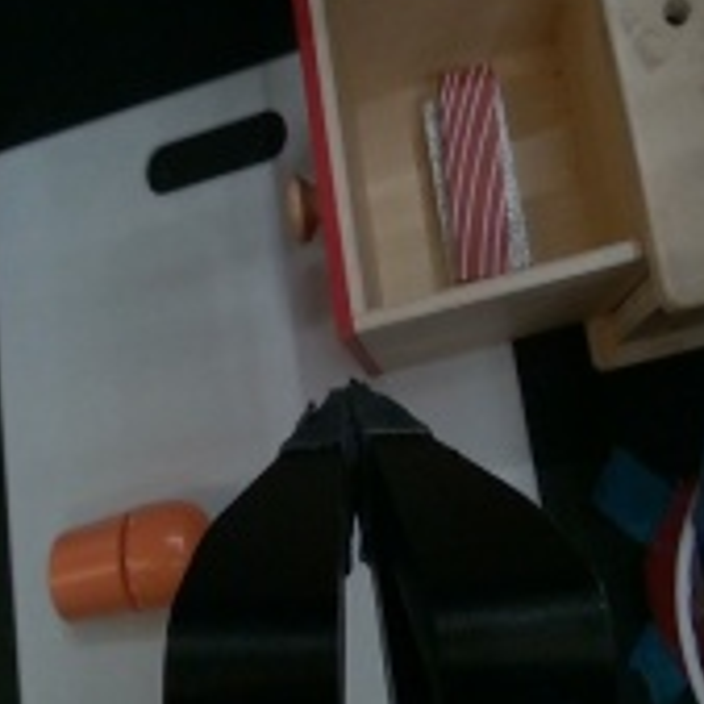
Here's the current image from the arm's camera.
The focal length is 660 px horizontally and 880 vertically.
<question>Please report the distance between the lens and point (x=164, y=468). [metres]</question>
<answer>0.346</answer>
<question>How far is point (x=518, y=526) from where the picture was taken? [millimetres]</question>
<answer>87</answer>
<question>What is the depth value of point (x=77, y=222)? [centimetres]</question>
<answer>38.4</answer>
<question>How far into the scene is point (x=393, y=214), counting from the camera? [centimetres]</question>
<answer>34.8</answer>
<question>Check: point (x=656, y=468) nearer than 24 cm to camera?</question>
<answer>Nope.</answer>
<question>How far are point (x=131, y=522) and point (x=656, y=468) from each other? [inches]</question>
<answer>9.8</answer>
